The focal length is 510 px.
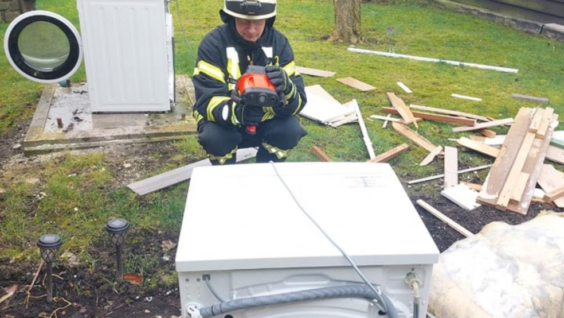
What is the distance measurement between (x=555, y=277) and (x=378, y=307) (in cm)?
112

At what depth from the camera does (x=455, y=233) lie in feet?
10.6

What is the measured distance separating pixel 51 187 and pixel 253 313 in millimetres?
2473

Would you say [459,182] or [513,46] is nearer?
[459,182]

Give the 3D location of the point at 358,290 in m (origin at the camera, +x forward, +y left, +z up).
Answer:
(1.47, -0.22, -0.38)

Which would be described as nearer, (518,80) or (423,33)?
(518,80)

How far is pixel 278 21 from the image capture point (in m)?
8.55

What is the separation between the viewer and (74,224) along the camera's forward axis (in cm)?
313

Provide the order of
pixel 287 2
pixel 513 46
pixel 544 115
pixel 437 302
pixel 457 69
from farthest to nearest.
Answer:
1. pixel 287 2
2. pixel 513 46
3. pixel 457 69
4. pixel 544 115
5. pixel 437 302

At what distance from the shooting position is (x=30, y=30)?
4191 millimetres

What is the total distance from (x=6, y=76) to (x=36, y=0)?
4.02 metres

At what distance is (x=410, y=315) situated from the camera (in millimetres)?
1600

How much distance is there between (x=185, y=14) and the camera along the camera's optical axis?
877 centimetres

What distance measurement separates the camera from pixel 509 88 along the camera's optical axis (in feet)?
18.9

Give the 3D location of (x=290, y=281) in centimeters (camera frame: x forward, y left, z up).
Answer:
(151, -3, -36)

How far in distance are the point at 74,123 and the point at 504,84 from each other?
182 inches

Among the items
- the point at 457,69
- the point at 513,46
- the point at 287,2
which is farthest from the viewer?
the point at 287,2

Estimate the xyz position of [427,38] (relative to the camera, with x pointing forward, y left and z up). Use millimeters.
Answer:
(7848, -2240, 1844)

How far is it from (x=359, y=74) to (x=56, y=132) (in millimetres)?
3399

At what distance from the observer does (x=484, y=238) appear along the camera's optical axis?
2.53 m

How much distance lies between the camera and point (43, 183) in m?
3.54

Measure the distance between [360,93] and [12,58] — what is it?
3.26 meters
